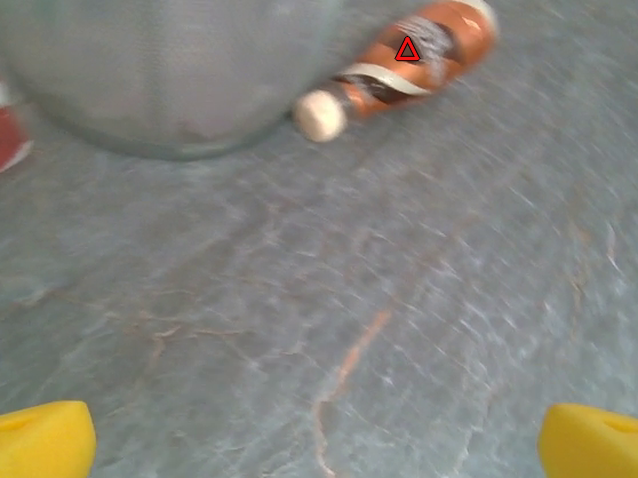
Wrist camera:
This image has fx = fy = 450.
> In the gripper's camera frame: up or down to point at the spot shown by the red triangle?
Up.
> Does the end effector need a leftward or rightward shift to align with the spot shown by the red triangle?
Right.
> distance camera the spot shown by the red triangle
303 mm.
